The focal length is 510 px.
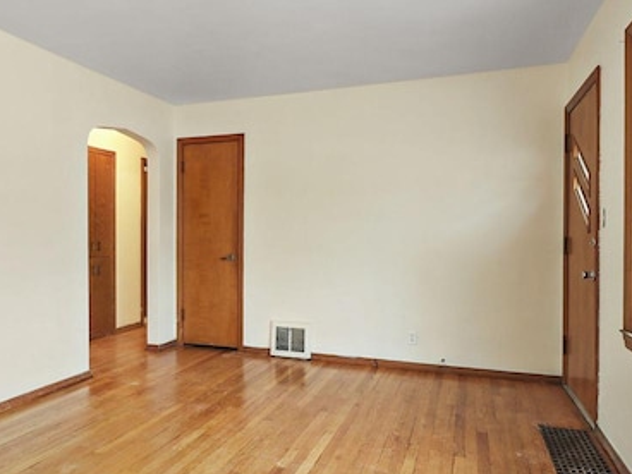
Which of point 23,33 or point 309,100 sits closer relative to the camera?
point 23,33

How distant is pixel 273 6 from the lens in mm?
3094

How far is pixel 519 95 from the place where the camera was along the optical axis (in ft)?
14.9

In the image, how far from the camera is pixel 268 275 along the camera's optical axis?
16.9 feet

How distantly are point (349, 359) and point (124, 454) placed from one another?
8.49 feet

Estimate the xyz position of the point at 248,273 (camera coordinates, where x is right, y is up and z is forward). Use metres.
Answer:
(-0.71, -0.38, 5.21)

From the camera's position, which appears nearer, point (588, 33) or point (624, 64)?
point (624, 64)

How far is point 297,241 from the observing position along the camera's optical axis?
506cm

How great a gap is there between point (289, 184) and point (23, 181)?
244cm

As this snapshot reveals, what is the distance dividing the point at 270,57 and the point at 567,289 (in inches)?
116

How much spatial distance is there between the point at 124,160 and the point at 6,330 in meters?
3.21

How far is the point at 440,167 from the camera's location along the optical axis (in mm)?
4701

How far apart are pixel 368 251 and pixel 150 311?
7.60 feet

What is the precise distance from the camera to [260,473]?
8.37 ft

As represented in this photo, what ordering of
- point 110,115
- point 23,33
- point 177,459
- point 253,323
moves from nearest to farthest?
point 177,459 → point 23,33 → point 110,115 → point 253,323

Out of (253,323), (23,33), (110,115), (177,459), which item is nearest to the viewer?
(177,459)

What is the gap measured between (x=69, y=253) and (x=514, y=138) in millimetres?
3774

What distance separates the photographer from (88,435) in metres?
2.90

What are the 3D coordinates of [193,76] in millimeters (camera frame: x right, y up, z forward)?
(-1072, 1380, 4378)

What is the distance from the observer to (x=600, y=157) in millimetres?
3370

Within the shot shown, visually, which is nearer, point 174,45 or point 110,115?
point 174,45

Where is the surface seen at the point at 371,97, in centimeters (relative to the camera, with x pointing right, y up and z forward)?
(48, 128, 486)

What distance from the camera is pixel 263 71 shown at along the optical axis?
171 inches
